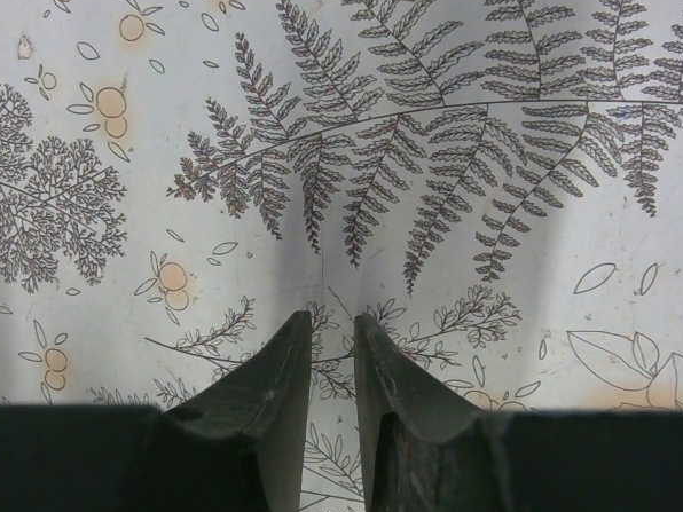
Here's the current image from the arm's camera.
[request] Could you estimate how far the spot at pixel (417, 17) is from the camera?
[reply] ~13.6 centimetres
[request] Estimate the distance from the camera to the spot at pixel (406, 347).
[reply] ~15.0 centimetres
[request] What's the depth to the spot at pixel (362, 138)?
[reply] ~14.4 centimetres
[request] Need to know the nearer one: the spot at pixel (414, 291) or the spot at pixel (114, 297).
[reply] The spot at pixel (414, 291)
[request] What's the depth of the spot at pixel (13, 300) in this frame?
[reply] ~18.0 centimetres
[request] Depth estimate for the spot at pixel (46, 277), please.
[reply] ~17.5 centimetres
